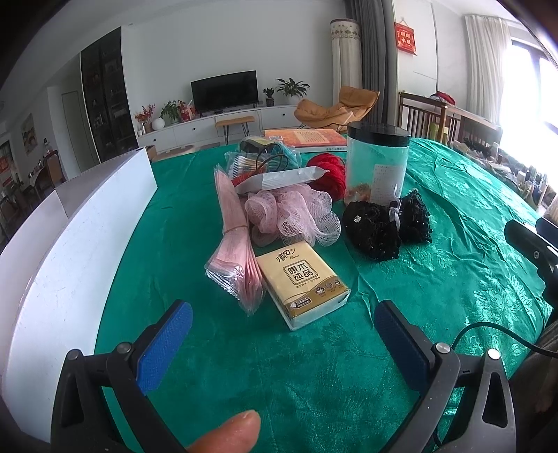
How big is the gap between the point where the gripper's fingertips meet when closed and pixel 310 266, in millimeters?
61

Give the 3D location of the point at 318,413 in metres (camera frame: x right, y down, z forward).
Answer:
(0.025, 0.121, 0.111)

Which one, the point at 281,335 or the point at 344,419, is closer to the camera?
the point at 344,419

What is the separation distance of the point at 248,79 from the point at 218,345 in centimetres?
306.8

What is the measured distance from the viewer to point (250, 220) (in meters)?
0.24

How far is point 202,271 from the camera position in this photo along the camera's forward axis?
221mm

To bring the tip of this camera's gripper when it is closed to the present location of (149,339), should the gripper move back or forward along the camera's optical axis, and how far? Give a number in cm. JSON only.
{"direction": "back", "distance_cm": 6.2}

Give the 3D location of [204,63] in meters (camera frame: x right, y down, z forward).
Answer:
(-1.028, -2.344, 1.994)

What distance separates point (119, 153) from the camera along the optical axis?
238.0 centimetres

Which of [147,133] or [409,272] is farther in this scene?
[147,133]

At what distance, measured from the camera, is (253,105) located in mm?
2497

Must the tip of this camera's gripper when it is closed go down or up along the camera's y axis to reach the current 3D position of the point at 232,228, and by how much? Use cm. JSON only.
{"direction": "up", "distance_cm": 4.6}

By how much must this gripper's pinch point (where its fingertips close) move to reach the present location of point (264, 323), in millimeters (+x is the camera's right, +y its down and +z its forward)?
(-14, 37, 41)

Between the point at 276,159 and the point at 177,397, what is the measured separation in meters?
0.30

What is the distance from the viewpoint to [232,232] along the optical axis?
21.8cm

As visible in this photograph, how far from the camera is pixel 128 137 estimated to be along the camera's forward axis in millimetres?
2285

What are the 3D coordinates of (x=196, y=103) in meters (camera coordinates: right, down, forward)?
(-1.160, -1.847, 2.327)

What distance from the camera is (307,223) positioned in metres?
0.20

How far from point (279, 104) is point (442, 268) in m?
3.01

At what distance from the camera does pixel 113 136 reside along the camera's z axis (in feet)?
7.19

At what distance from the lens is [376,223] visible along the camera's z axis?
22.6 centimetres

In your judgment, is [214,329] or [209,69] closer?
[214,329]

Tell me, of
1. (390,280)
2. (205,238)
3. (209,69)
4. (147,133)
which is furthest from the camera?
(147,133)

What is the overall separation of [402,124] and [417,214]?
2.57 meters

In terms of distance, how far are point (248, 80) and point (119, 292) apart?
3.00m

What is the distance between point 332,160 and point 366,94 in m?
2.24

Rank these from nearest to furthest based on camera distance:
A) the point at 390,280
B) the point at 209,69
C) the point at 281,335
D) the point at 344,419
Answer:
the point at 344,419 < the point at 281,335 < the point at 390,280 < the point at 209,69
